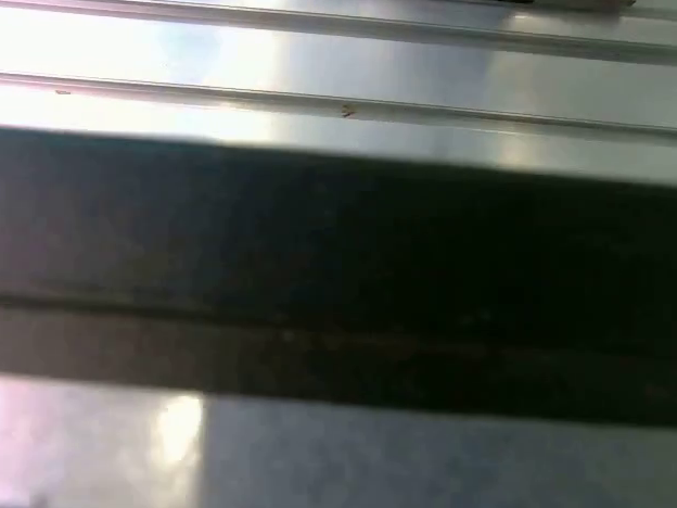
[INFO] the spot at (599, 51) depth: 20.2 centimeters
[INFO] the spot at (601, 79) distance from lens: 20.1 centimeters
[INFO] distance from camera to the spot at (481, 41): 20.3 centimeters
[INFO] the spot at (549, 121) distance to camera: 19.9 centimeters
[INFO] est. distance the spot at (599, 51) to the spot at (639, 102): 3.1 centimeters
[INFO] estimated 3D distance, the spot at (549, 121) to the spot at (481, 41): 4.9 centimeters
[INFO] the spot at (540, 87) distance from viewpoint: 20.0 centimeters
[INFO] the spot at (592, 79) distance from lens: 20.1 centimeters
